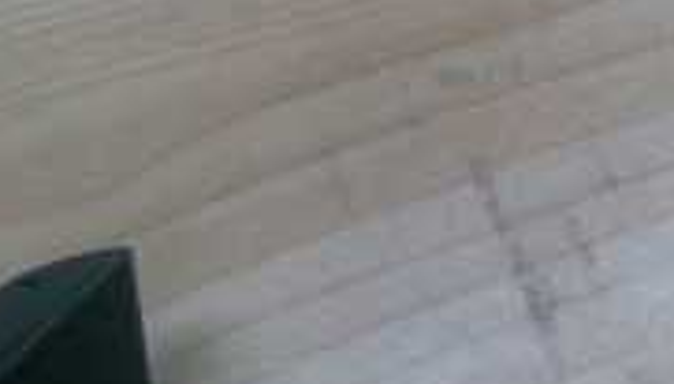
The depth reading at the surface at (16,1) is 14 centimeters.
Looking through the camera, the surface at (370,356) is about 10 centimeters away.
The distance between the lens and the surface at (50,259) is 12 centimeters.
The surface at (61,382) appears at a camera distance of 7 centimeters.
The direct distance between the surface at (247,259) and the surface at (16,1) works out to 6 centimeters.
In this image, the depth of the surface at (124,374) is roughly 9 centimeters.
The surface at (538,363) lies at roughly 10 centimeters from the camera.
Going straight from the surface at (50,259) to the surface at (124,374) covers 4 centimeters.
